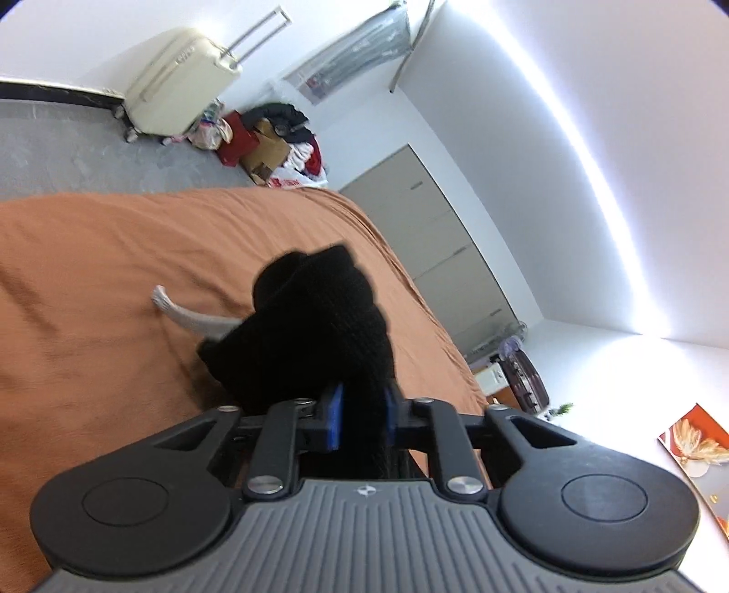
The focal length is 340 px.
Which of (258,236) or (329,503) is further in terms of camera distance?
(258,236)

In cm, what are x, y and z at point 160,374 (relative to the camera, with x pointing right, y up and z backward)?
(-14.0, -4.9, -19.9)

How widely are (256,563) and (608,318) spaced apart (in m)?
3.281

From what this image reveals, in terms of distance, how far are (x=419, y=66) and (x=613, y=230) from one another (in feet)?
7.104

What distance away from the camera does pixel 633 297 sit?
6.818 ft

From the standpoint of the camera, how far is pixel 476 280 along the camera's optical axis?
340.3 cm

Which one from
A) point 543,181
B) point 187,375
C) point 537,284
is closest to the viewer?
point 187,375

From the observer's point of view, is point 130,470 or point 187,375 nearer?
point 130,470

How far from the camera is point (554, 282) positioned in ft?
9.607

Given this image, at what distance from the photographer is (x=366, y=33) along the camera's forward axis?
1.784 metres

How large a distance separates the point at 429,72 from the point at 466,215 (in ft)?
4.818

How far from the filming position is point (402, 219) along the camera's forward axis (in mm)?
3306

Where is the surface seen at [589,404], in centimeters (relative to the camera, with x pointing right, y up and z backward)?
(167.4, -75.9, -205.3)

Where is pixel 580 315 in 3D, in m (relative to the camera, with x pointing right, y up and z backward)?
(2.091, -0.125, -2.827)

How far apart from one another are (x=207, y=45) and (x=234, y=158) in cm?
90.2

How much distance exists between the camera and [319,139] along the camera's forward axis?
314.5 cm

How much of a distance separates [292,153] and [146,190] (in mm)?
1372

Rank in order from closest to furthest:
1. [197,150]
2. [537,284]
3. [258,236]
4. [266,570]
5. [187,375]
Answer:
[266,570]
[187,375]
[258,236]
[197,150]
[537,284]

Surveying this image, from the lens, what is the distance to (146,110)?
3.333ft

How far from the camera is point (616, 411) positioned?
180.3 cm

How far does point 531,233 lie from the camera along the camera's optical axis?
283.3 cm

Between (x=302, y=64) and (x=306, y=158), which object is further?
(x=306, y=158)

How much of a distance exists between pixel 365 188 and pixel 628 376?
9.531 feet
